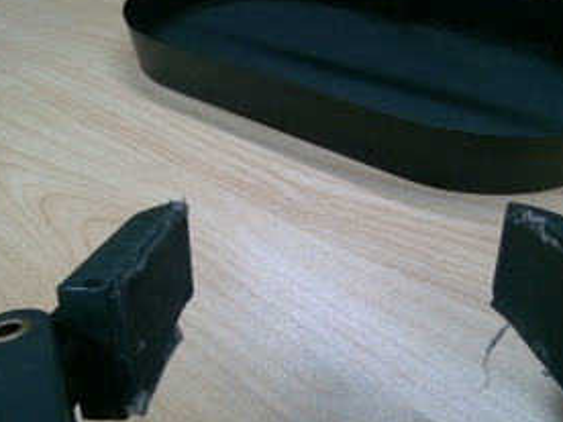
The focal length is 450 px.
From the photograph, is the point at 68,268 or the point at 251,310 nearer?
the point at 251,310

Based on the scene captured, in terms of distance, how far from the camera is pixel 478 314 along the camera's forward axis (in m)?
0.14

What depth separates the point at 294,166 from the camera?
0.666 feet

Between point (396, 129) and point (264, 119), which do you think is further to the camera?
point (264, 119)

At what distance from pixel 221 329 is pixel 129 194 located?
84 mm

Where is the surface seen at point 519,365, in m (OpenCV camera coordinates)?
(0.071, 0.047, 0.128)

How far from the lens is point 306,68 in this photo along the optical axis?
0.27 m

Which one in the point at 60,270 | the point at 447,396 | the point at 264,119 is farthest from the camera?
the point at 264,119

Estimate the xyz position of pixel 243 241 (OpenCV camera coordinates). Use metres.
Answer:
(-0.014, 0.012, 0.173)

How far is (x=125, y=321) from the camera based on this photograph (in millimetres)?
68

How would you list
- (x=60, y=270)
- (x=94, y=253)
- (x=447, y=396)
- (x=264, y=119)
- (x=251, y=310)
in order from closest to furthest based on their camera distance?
(x=94, y=253) → (x=447, y=396) → (x=251, y=310) → (x=60, y=270) → (x=264, y=119)

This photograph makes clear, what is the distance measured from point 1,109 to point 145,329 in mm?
242

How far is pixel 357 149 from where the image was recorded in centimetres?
19.6

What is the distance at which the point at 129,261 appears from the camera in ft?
0.24

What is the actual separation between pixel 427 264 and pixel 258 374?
0.233 ft

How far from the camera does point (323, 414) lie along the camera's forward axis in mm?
124

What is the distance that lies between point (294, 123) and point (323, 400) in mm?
129

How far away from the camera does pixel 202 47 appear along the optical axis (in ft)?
0.96

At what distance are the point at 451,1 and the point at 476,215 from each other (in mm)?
176

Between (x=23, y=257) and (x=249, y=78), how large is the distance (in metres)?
0.12

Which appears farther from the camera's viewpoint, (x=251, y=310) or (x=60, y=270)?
(x=60, y=270)

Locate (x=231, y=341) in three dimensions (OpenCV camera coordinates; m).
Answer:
(-0.016, 0.042, 0.143)

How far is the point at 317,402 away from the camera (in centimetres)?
12.7
